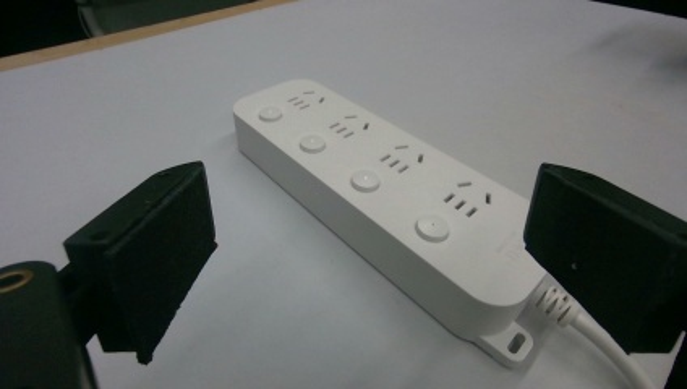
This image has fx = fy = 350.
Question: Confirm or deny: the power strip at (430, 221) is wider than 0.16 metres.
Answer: Nope.

